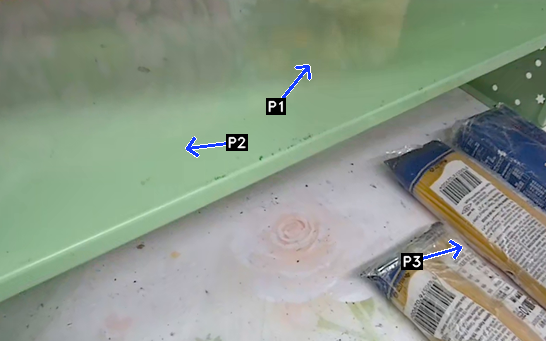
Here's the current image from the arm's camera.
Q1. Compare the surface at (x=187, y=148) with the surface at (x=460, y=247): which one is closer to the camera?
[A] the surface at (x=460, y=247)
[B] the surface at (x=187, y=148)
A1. [B] the surface at (x=187, y=148)

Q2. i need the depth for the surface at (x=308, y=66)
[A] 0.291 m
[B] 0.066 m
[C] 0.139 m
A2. [A] 0.291 m

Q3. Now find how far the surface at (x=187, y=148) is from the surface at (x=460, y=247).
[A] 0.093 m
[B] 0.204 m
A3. [B] 0.204 m

